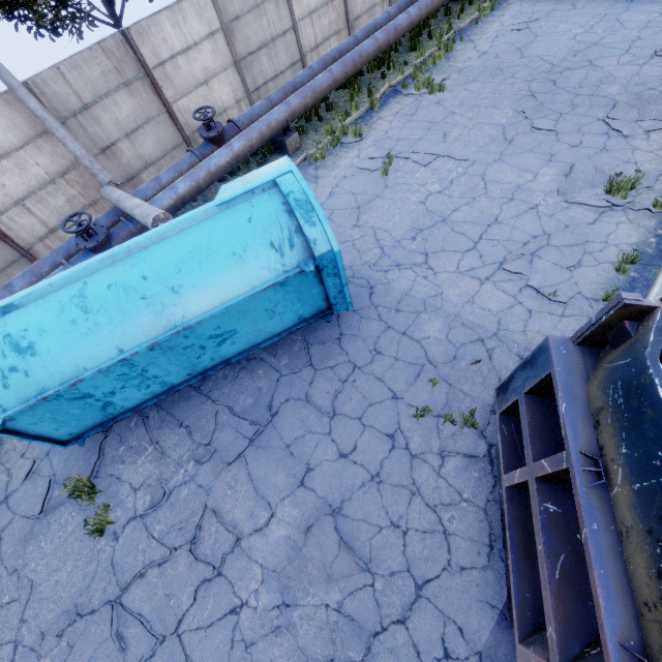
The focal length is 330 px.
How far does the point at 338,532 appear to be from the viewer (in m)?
4.67

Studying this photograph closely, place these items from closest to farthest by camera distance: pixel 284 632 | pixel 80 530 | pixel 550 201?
pixel 284 632 < pixel 80 530 < pixel 550 201

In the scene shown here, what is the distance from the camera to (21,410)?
453 cm

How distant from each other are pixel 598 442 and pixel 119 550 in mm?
6515

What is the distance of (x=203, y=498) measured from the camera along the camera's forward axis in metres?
5.32

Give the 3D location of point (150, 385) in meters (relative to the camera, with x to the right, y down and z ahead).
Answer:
(-2.99, 0.90, 5.48)

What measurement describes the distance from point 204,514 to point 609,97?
529 inches

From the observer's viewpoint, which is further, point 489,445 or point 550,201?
point 550,201

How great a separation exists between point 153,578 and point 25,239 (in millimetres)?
9321

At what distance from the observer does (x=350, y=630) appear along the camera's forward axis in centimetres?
405

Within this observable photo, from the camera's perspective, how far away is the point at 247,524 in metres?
4.94

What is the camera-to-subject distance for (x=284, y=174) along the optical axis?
4.80m

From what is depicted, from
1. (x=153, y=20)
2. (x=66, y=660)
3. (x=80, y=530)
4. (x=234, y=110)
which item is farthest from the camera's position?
(x=234, y=110)

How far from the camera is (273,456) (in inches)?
213

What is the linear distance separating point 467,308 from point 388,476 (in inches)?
131

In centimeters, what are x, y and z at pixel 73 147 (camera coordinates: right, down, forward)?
(-627, -448, 808)

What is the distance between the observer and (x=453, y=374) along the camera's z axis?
552 centimetres

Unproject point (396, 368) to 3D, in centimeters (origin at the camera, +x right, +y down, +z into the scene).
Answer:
(116, 66, 583)

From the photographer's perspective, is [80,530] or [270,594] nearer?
[270,594]

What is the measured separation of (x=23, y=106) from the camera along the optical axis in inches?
309

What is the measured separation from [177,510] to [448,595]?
4092 mm

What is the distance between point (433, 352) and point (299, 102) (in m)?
8.80

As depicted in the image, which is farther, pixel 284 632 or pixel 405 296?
pixel 405 296
